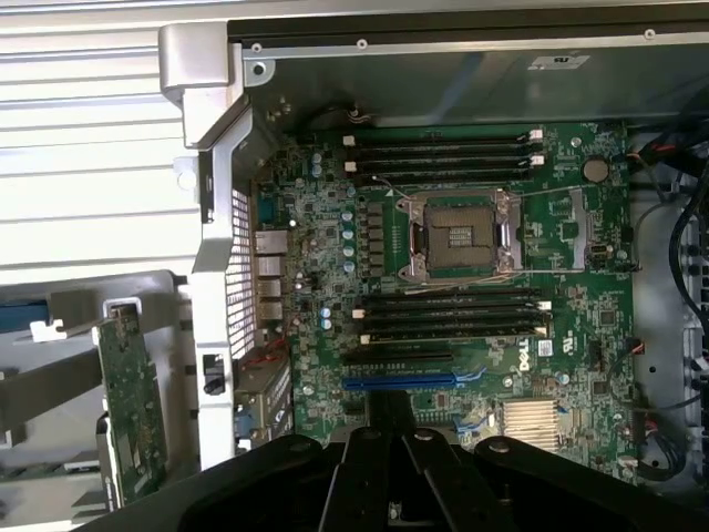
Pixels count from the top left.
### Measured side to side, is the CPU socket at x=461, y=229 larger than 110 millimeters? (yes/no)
No

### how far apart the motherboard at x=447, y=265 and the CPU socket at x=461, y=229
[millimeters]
The straight-line distance between the motherboard at x=447, y=265 and the CPU socket at x=461, y=229 is 31 millimeters.

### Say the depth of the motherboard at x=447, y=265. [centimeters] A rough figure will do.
From the lens, the motherboard at x=447, y=265 is about 35 centimeters away.

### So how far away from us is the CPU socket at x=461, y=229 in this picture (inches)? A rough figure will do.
Seen from the camera, the CPU socket at x=461, y=229 lies at a depth of 14 inches.

